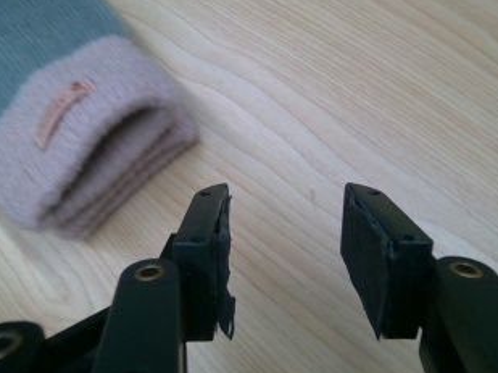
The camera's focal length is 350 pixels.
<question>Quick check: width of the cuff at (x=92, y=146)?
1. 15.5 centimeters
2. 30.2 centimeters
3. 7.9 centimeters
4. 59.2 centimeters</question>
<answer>3. 7.9 centimeters</answer>
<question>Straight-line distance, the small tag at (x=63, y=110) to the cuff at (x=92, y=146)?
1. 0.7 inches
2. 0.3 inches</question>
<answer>1. 0.7 inches</answer>
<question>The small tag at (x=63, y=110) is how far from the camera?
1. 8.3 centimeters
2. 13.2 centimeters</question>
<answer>2. 13.2 centimeters</answer>
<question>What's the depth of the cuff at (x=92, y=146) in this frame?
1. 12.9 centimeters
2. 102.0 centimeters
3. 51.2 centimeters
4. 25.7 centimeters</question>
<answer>1. 12.9 centimeters</answer>
